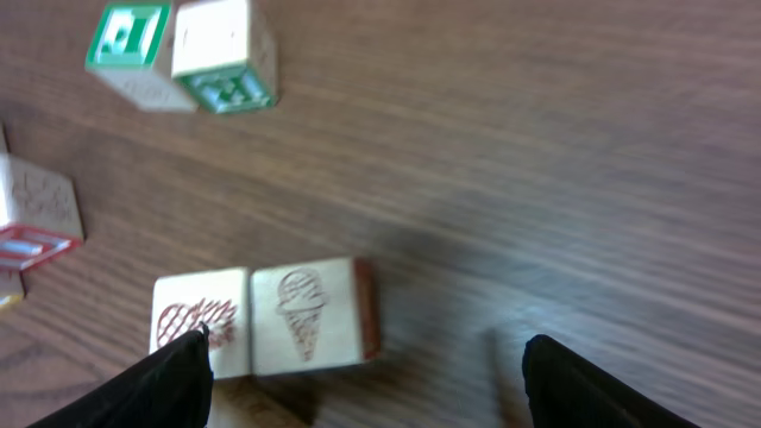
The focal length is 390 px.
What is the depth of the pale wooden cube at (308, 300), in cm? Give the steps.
True size ~ 2.9 cm
Opposite edges: (304, 262), (317, 367)
Size in the image = sqrt((317 - 304)**2 + (367 - 262)**2) = 106 px
Distance from the camera = focal length * true size / size in the image = 390 * 2.9 / 106 = 10.7 cm
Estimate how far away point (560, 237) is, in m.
0.13
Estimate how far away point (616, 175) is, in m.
0.14
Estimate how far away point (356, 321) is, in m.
0.11
